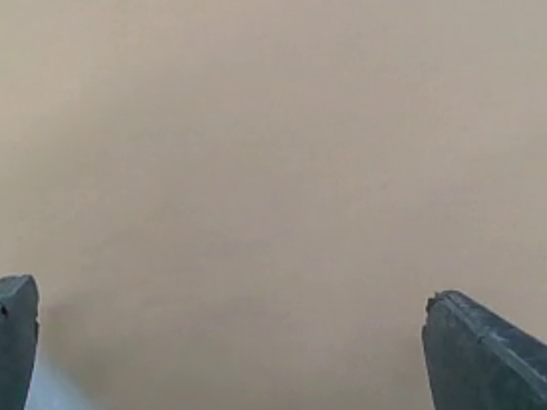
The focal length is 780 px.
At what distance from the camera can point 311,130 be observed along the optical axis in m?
0.215

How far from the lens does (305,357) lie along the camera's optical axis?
0.616 ft

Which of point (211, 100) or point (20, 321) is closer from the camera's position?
point (20, 321)

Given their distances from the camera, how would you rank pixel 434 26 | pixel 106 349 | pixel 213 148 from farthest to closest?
pixel 434 26, pixel 213 148, pixel 106 349

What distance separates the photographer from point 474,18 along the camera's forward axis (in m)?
0.235

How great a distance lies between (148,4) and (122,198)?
0.063 metres

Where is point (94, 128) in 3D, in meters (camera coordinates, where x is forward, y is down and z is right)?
(0.208, -0.021, -0.048)

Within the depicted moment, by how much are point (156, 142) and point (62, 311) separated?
52 millimetres

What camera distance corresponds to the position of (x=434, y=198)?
0.205 m

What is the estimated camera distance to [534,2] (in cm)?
23.7

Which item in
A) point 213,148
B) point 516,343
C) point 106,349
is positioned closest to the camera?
point 516,343

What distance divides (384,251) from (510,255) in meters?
0.032

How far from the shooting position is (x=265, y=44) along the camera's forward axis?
0.740 ft

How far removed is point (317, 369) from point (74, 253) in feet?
0.217

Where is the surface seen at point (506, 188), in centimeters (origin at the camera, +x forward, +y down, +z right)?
(20.7, -0.4, 6.1)

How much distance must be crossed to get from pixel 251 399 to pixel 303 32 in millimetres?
106

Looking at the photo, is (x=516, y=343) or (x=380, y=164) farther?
(x=380, y=164)

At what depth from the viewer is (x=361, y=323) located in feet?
0.629

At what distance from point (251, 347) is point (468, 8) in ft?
0.403

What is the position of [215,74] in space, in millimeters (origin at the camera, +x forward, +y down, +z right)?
(221, -37, -16)

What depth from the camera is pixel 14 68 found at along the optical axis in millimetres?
212

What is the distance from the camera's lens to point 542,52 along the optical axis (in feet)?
0.750

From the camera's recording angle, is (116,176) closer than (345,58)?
Yes
